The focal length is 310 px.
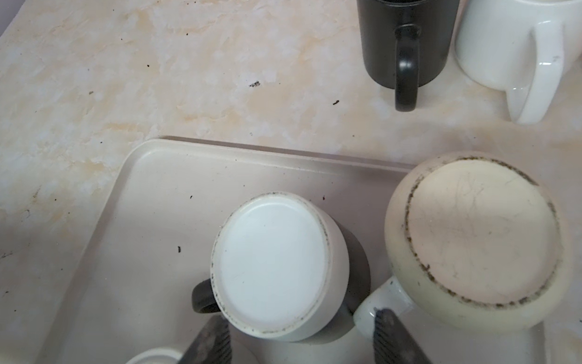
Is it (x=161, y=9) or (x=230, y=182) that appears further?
(x=161, y=9)

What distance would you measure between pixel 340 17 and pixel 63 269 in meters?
0.389

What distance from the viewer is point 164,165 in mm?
341

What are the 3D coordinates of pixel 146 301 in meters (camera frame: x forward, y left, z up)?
(0.296, 0.129, -0.098)

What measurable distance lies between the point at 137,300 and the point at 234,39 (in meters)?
0.285

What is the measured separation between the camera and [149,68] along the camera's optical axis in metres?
0.406

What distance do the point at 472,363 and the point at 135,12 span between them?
0.554m

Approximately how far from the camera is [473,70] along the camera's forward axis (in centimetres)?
25.9

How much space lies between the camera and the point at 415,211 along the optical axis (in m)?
0.160

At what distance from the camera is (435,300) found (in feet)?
0.492

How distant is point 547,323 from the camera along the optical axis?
20.8cm

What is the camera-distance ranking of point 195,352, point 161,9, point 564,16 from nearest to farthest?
point 195,352
point 564,16
point 161,9

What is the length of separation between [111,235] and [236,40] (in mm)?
247

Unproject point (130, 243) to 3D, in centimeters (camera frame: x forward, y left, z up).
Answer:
(32.0, 15.7, -5.5)

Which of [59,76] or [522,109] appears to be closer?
[522,109]

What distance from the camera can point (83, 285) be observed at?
32.1 centimetres

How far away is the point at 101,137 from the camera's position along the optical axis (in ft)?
1.273
